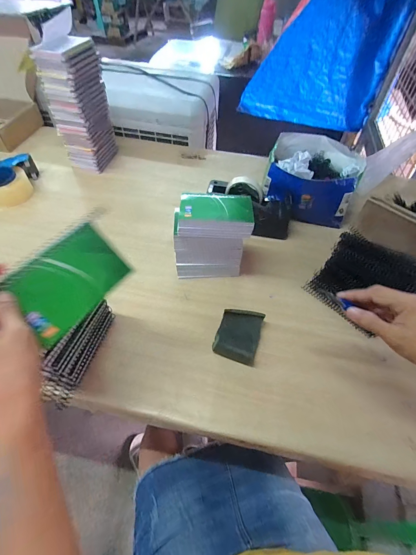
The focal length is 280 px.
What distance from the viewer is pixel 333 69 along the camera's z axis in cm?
172.0

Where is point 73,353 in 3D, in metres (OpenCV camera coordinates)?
(-0.200, 0.114, 0.417)

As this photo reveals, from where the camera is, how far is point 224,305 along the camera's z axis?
0.563m

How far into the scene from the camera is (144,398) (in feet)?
1.432

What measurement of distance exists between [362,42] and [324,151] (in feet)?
4.506

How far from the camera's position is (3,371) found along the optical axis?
0.742 ft

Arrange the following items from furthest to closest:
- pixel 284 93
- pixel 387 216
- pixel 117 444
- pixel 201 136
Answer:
pixel 284 93, pixel 117 444, pixel 201 136, pixel 387 216

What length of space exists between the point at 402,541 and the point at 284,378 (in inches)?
30.85

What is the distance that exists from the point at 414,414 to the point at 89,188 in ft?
2.993

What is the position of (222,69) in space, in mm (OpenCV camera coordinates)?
(109, -1532, 2061)

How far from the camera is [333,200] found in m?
0.665

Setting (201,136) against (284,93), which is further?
(284,93)

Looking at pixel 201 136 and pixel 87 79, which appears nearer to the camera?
pixel 87 79

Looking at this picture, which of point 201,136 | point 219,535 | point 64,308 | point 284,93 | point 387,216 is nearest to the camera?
point 64,308

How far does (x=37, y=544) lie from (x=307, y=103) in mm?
2313

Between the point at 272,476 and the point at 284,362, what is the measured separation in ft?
0.876

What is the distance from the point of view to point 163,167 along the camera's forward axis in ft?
2.814

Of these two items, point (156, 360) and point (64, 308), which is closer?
point (64, 308)

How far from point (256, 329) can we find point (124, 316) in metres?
0.247

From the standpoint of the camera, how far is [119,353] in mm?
480

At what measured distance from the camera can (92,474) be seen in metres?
1.135

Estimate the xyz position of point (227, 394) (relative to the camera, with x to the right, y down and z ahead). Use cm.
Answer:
(3.0, 18.7, 44.7)

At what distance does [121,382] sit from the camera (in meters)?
0.450
